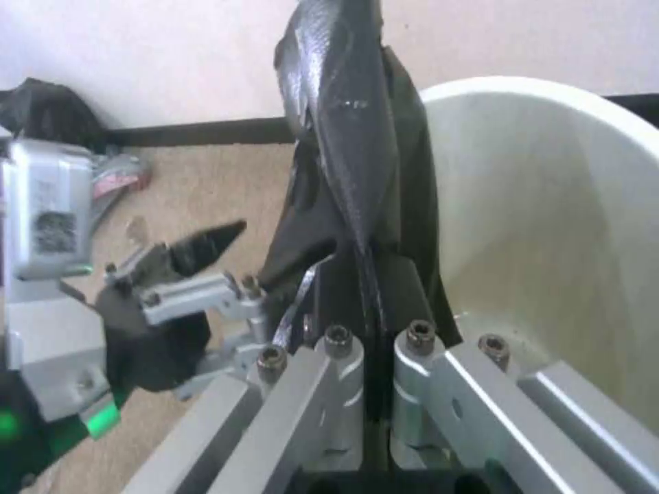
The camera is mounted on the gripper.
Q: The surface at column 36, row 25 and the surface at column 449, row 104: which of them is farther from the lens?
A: the surface at column 36, row 25
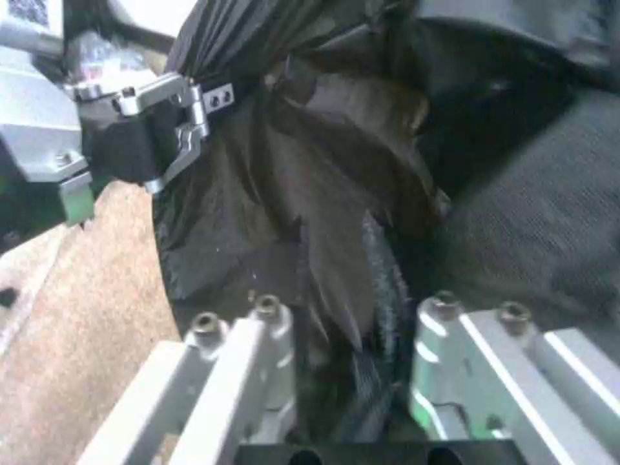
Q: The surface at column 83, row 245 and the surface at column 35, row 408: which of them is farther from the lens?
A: the surface at column 83, row 245
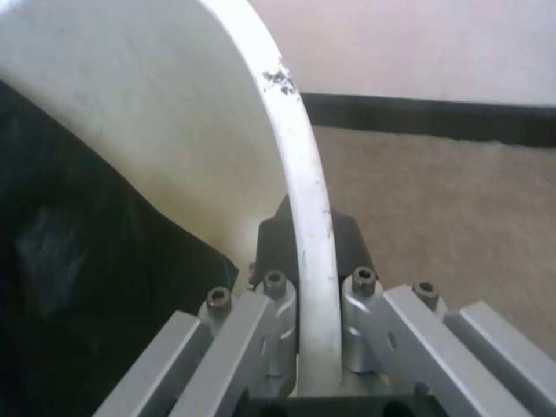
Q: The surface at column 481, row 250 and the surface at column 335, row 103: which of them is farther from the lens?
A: the surface at column 335, row 103
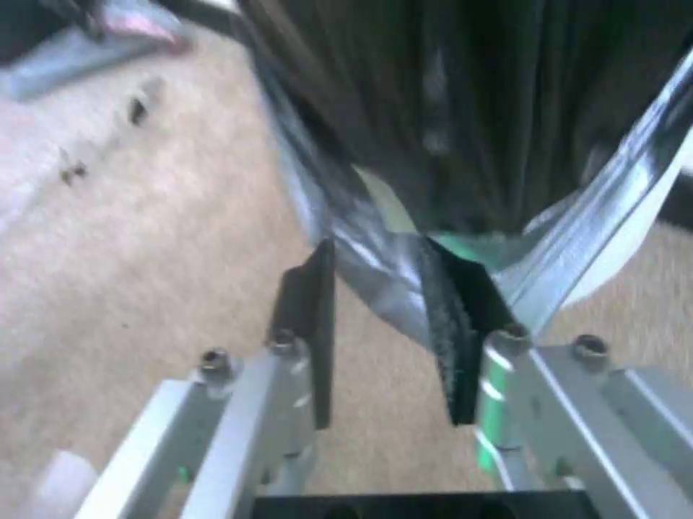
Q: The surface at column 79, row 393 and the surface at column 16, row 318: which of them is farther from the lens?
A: the surface at column 16, row 318
